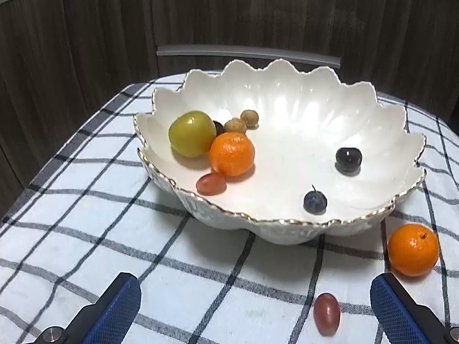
How far is the green fruit @ column 193, row 131 away from the tangerine @ column 414, row 244? (Unit: mm) Roughly is fine. Reply in plain English.
Answer: Straight line: 218 millimetres.
Between the tangerine @ column 414, row 244 and the blueberry @ column 347, row 156, which is nearer the lens? Reply in plain English.
Answer: Looks like the tangerine.
Give me the depth of the green fruit @ column 193, row 131. (Unit: mm) Roughly is fine. Reply in plain English.
Answer: 261 millimetres from the camera.
What does the green fruit @ column 193, row 131 measure across? (Unit: mm) Roughly is fine. Reply in plain English.
Answer: That'd be about 47 millimetres.
